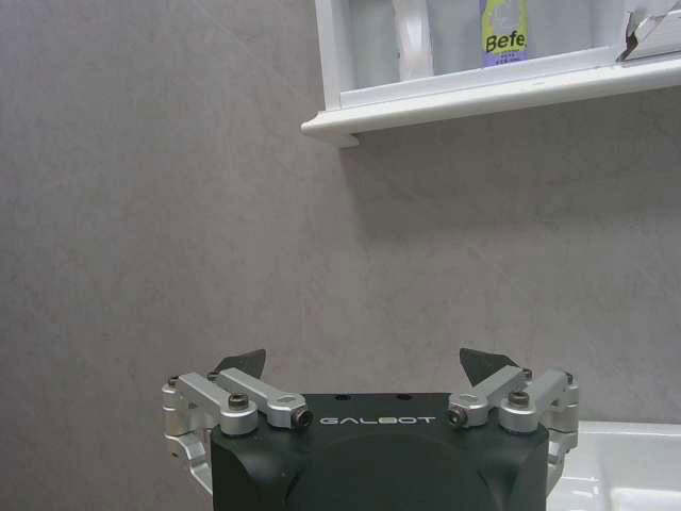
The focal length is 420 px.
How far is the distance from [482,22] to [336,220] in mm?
278

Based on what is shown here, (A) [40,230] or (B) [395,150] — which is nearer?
(B) [395,150]

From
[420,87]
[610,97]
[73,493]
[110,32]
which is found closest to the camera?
[420,87]

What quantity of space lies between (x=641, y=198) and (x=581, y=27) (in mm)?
199

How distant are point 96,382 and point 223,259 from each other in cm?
34.6

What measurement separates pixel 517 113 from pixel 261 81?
0.34 m

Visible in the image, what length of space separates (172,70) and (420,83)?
0.39m

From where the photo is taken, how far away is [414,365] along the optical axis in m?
0.56

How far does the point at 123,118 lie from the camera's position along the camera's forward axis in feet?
2.08

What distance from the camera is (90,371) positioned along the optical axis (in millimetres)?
721

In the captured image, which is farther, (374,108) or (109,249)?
(109,249)

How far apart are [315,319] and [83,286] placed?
0.42m

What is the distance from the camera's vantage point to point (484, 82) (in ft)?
1.29

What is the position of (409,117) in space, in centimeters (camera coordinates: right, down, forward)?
(6.6, -14.0, 40.9)

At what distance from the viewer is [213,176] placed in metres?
0.61

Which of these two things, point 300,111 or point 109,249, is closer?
point 300,111

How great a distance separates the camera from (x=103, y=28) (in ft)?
2.04

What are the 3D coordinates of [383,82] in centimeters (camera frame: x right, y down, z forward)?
(5.2, -22.3, 52.2)

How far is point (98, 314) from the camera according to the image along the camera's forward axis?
2.293ft

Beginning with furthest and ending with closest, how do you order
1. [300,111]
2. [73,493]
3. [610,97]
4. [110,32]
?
[73,493] → [110,32] → [300,111] → [610,97]

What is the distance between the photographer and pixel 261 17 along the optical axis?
56.1 cm

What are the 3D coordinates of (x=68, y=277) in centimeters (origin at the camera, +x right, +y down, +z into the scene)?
(-46.6, 2.8, 70.6)

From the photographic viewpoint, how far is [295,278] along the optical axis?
1.936 feet
